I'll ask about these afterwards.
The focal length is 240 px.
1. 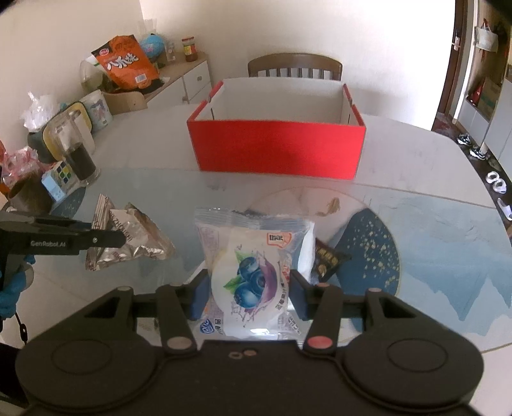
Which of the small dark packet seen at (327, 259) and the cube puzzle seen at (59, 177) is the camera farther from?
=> cube puzzle
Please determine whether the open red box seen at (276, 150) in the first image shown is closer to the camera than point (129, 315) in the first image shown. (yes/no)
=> no
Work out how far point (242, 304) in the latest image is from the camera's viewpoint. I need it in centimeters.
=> 12.6
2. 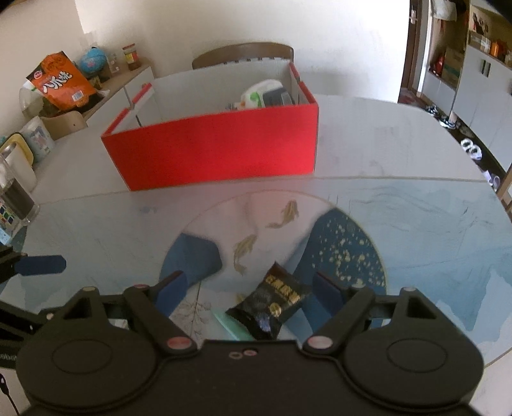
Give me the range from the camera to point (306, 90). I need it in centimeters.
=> 27.4
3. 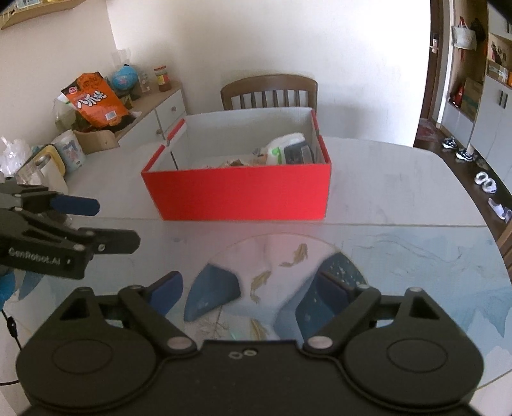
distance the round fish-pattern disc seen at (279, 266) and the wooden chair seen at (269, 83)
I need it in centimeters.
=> 96.8
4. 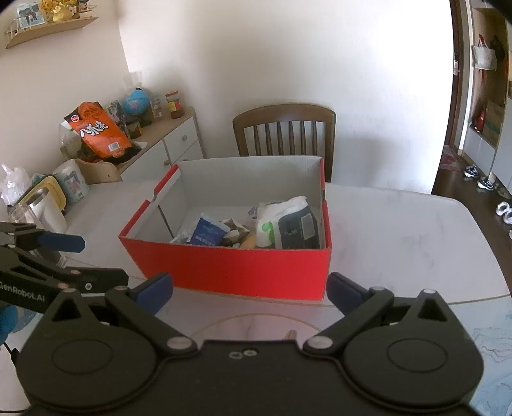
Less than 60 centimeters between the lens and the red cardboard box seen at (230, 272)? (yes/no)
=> yes
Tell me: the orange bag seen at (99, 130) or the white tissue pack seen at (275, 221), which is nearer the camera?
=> white tissue pack
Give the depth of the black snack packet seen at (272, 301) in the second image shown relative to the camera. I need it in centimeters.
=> 18.9
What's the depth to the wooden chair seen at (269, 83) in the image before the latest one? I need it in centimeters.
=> 98.9
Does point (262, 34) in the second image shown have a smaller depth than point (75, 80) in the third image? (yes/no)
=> no
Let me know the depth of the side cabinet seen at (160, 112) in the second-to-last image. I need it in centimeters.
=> 93.5
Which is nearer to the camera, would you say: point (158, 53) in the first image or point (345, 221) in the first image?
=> point (345, 221) in the first image
